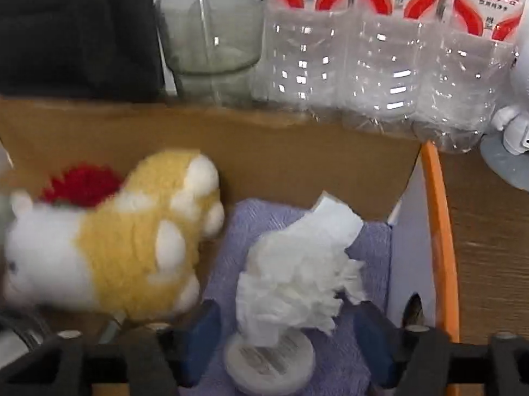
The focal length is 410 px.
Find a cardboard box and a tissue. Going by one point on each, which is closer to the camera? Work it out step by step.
Cardboard box: at (1, 142), depth ≈ 26.4 cm
Tissue: at (297, 267), depth ≈ 18.8 cm
Compare the depths: 18.8 < 26.4
Closer to the camera: tissue
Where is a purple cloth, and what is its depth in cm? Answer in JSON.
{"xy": [334, 392], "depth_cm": 16.7}
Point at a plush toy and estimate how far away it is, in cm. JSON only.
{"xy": [128, 254], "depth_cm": 17.0}
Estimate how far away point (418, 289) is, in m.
0.166
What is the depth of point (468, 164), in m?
0.304
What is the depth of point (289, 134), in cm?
21.6
